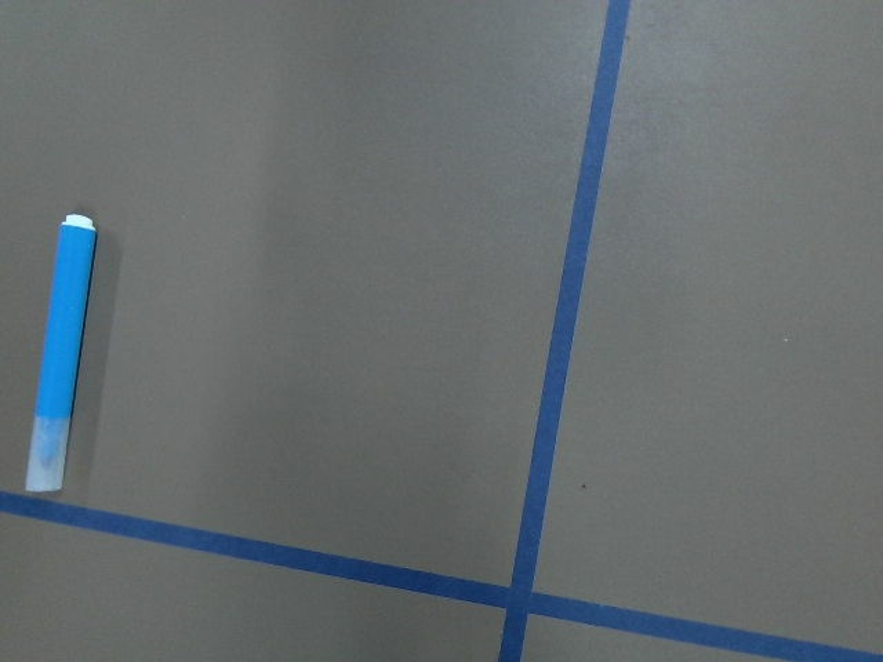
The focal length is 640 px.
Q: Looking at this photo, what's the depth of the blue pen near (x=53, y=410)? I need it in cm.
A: Around 30.3 centimeters.
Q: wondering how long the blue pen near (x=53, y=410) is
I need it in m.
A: 0.134 meters.
